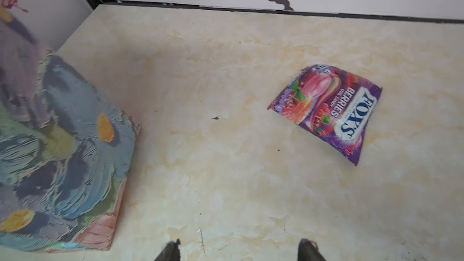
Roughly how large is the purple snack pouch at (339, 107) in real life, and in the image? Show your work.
Actual size ≈ 12.6 cm
Edges: (295, 79), (366, 125)
Apparent size = sqrt((366 - 295)^2 + (125 - 79)^2) = 85 px
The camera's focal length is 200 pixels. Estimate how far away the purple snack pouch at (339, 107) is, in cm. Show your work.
Depth = focal length * actual size / apparent size = 200 * 12.6 / 85 = 29.6 cm
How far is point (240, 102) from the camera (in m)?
0.388
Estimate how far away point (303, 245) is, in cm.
8.9
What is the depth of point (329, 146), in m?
0.320
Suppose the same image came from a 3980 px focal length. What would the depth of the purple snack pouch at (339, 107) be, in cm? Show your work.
Depth = focal length * actual size / apparent size = 3980 * 12.6 / 85 = 590.0 cm
